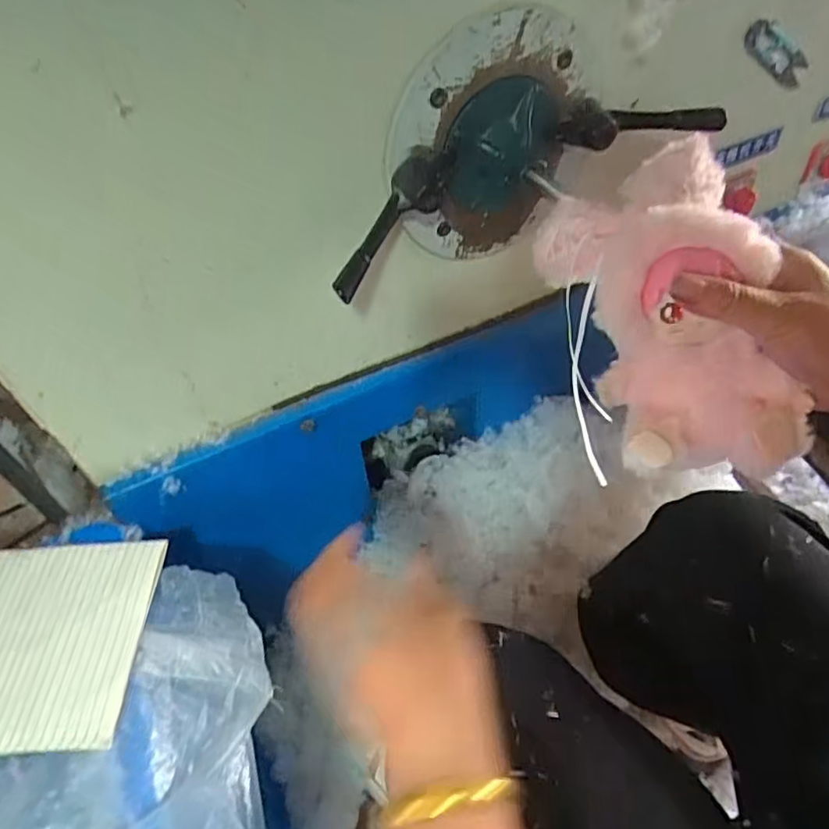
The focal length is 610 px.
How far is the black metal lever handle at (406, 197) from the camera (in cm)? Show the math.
Opposite edges: (432, 151), (348, 304)
True size ~ 13.5 cm
Size in pixels = sqrt((432 - 348)**2 + (304 - 151)**2) = 175 px
Depth = focal length * true size / size in pixels = 610 * 13.5 / 175 = 47.1 cm
